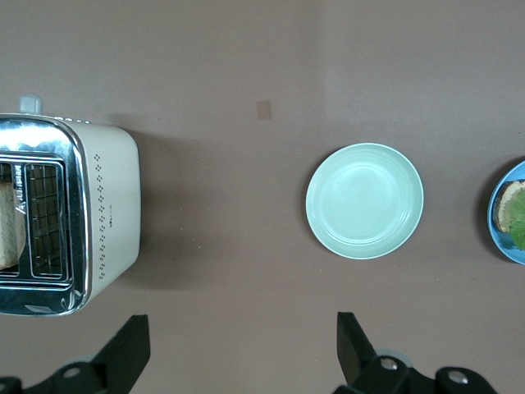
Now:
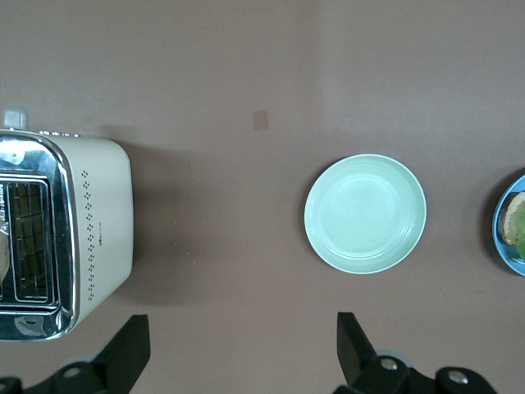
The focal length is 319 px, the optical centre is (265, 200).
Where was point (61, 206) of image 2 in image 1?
[75, 187]
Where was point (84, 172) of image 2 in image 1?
[96, 156]
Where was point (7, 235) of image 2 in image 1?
[24, 214]
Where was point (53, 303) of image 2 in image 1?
[67, 280]
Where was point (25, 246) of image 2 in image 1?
[39, 226]
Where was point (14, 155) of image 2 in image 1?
[31, 138]
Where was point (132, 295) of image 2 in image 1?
[139, 279]
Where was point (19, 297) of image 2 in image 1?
[35, 274]
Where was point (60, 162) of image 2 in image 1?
[75, 144]
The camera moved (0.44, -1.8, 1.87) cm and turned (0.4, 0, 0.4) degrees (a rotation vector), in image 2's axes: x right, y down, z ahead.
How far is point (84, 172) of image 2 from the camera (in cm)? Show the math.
In image 1: (96, 156)
Lens distortion: small
With the camera's turn undone = (96, 156) rotated by (-0.4, 0, -0.4) degrees = (96, 159)
Disparity in y = 159 - 172 = -13 px
Pixels from centre = 159 - 200 = -41 px
Depth = (focal length * move down - pixels from centre * move ahead) / disparity = (319 * (-1.8) - (-41) * 1.87) / (-13) = (-574.2 - (-76.67)) / (-13) = -497.53 / (-13) = 38.3 cm
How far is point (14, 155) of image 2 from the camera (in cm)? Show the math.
In image 1: (31, 138)
Lens distortion: small
With the camera's turn undone = (31, 138) rotated by (-0.4, 0, -0.4) degrees = (31, 142)
Disparity in x = 31 - 14 = 17 px
Pixels from centre = 31 - 265 = -234 px
Depth = (focal length * move right - pixels from centre * move ahead) / disparity = (319 * 0.44 - (-234) * 1.87) / 17 = (140.36 - (-437.58)) / 17 = 577.94 / 17 = 34.0 cm
